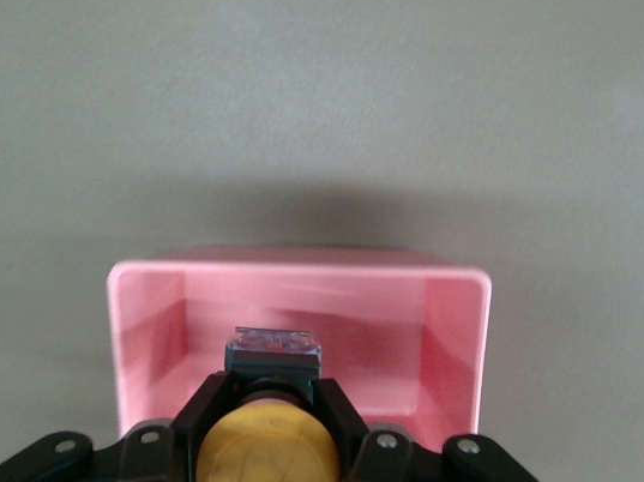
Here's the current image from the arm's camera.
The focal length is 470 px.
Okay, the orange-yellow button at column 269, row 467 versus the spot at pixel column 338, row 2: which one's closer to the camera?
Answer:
orange-yellow button at column 269, row 467
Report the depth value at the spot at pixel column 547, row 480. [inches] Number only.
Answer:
10.6
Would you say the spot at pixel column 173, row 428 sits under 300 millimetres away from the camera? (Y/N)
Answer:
Y
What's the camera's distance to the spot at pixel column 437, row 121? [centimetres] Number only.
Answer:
23.4
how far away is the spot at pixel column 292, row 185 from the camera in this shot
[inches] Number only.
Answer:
9.4
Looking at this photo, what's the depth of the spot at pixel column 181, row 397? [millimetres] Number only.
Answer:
245
